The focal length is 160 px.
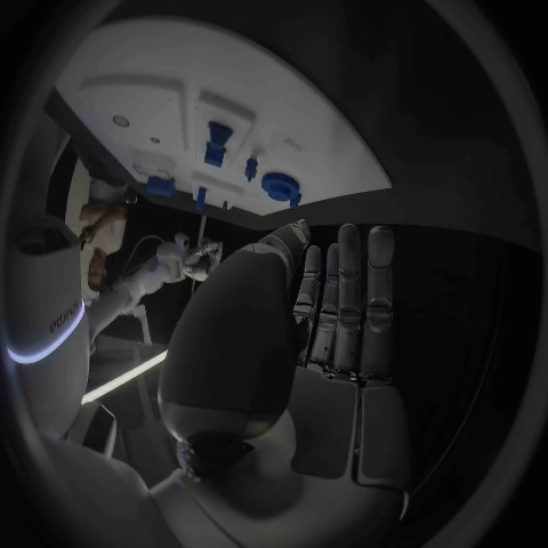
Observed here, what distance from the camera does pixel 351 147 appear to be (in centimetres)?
11.1

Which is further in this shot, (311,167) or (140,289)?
(140,289)

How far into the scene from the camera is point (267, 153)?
153 mm

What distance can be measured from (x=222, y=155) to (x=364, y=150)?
0.15 m

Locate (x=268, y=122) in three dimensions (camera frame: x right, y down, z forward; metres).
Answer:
(-0.006, -0.104, 0.107)

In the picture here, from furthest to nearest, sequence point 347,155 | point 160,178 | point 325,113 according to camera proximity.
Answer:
point 160,178, point 347,155, point 325,113

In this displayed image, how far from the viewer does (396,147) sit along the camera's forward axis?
0.325 ft

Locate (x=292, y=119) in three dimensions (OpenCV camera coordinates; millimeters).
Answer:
(14, -99, 99)

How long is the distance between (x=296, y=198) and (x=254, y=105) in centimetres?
15.4

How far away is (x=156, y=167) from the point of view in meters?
0.18

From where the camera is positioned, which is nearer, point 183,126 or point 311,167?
point 183,126

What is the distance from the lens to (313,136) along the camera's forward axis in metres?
0.11

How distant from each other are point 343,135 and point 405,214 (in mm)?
170

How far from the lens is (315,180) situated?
18.3cm

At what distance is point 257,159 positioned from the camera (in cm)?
17.0

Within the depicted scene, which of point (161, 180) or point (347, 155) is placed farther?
point (161, 180)

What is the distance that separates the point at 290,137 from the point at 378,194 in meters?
0.14

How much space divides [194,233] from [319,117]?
162.3 cm

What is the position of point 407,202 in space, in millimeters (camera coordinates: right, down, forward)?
(184, -81, 160)

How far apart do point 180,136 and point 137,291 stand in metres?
0.58

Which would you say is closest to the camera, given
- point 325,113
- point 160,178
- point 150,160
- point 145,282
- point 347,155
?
point 325,113

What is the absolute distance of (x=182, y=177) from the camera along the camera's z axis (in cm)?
25.1

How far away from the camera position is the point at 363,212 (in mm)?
236
